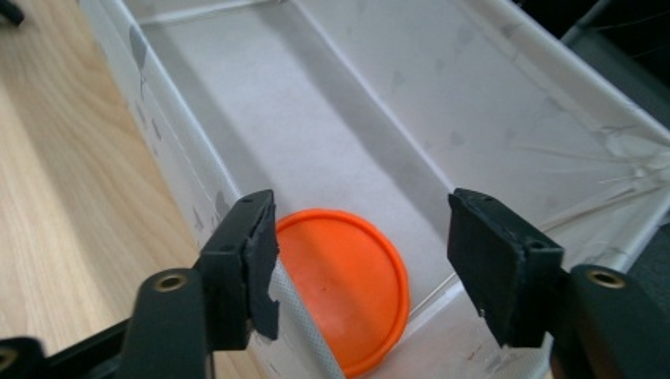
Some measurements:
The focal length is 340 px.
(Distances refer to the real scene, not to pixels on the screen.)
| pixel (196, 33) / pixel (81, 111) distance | 16.6 cm |
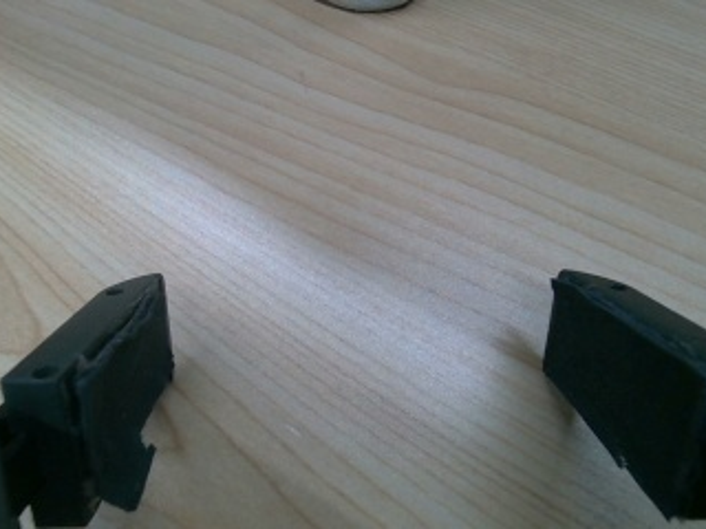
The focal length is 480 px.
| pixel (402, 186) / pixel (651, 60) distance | 9.6 cm |
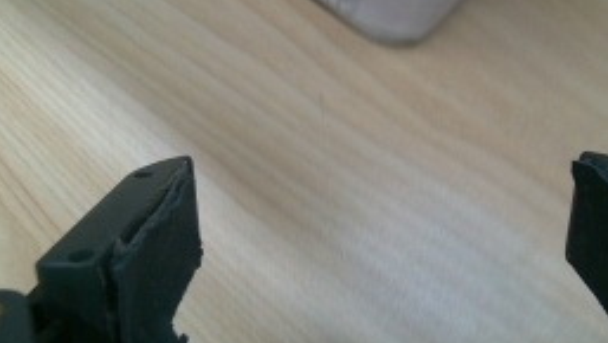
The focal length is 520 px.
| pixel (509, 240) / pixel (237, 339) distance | 9.1 cm |
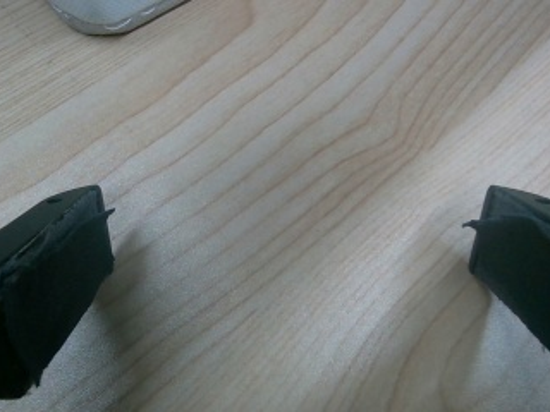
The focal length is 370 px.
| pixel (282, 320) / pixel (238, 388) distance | 1.9 cm |
